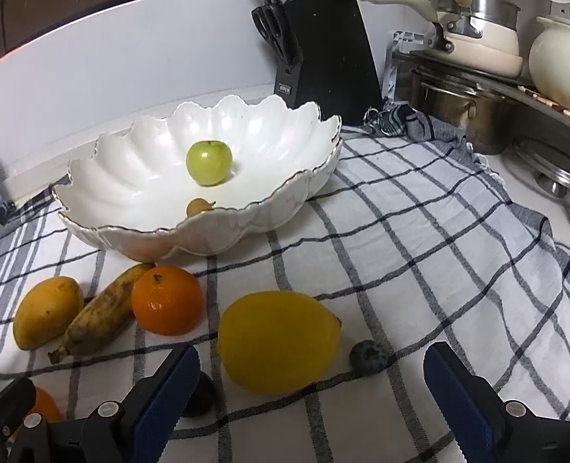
**What's the camera depth reading for the rack @ [510, 91]? Measure in cm.**
28.5

**How far into the scene is the checked cloth @ [406, 241], counting from the camera? Measure in cm.**
24.8

**Nearer to camera: the yellow lemon @ [277, 340], or the knife block @ [327, 48]?**
yellow lemon

**Say the depth of the small blue-grey fruit @ [369, 357]. Measure in cm.**
15.6

**Which one's further back, the point at [197, 188] or the point at [404, 51]?**
point at [404, 51]

**What distance separates the rack @ [510, 91] from the small blue-grey fruit @ [369, 357]? Measure in cm.**
37.8

**Of the point at [345, 448] and the point at [211, 104], which sits deeper in the scene?**
point at [211, 104]

**nearer the camera? the point at [175, 212] or the point at [479, 320]**
point at [479, 320]

